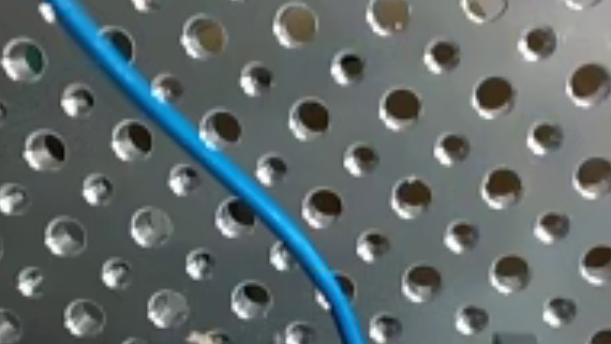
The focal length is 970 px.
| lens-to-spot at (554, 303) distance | 21.8 centimeters |
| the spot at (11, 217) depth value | 22.7 centimeters |
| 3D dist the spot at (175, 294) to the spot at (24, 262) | 3.6 centimeters |
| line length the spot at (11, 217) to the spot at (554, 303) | 12.6 centimeters |
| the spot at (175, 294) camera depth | 22.7 centimeters |
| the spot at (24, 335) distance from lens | 23.3 centimeters |
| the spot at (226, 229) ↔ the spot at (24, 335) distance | 5.7 centimeters |
